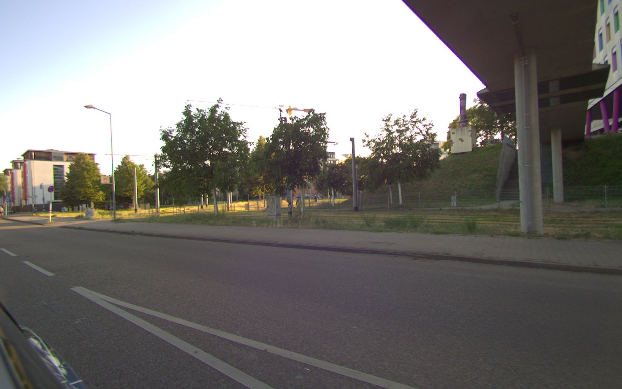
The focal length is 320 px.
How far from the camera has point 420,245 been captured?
944 cm

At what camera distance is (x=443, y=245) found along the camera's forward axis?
30.5 feet

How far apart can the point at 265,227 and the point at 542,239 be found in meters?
10.8

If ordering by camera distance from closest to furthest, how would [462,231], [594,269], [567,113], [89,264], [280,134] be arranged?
[594,269]
[89,264]
[462,231]
[280,134]
[567,113]

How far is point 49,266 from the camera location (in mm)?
8072

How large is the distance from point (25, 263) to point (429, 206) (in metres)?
25.4

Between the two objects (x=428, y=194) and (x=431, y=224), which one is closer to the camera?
(x=431, y=224)

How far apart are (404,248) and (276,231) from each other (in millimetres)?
6528

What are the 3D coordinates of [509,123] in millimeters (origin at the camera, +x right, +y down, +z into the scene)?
(27240, -9196, 43373)

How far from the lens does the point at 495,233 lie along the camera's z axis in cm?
1073

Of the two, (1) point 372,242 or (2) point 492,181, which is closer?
(1) point 372,242

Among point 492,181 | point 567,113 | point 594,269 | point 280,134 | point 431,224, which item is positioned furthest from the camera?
point 492,181

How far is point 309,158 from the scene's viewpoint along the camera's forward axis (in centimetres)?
1581

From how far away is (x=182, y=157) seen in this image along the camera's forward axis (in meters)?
21.9

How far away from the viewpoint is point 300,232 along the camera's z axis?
13.6m

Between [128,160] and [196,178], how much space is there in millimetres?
57857

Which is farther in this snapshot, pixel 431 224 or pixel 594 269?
pixel 431 224

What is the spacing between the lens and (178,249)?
1081 centimetres

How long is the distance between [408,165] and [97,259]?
22.9 m

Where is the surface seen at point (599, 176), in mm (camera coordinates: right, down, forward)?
(24536, -1404, 27060)

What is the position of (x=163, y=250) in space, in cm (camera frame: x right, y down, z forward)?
(-474, 184, 1074)

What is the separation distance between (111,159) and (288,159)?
55.9 feet

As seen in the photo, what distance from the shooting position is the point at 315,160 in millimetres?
17635
